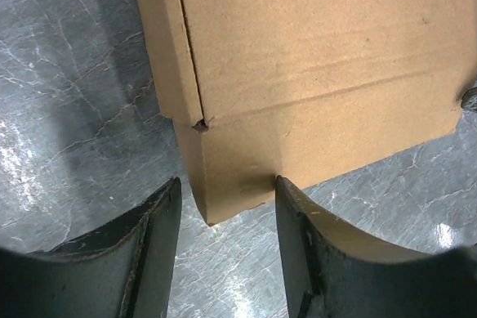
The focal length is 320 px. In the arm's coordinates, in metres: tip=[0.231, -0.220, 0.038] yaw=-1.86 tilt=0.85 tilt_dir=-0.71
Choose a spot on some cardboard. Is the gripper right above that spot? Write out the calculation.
Cardboard: at (305, 64)
Spot straight below the gripper: (227, 187)
Offset right in the picture: about 0.025 m
Offset up in the picture: about 0.054 m
Picture right, in the arm's axes = (cos(yaw), sin(yaw)) = (cos(-1.86), sin(-1.86)) = (-0.285, -0.958)
Picture up, in the arm's axes = (-sin(yaw), cos(yaw)) = (0.958, -0.285)
Move = offset right * picture right + offset up * picture up = 0.025 * (-0.285, -0.958) + 0.054 * (0.958, -0.285) = (0.045, -0.039) m
Goal = tip + move = (0.231, -0.220) + (0.045, -0.039) = (0.276, -0.259) m
Length of the move = sqrt(0.045^2 + (-0.039)^2) = 0.060 m
Lined up (within 0.02 m)? 0.060 >= 0.02, so no
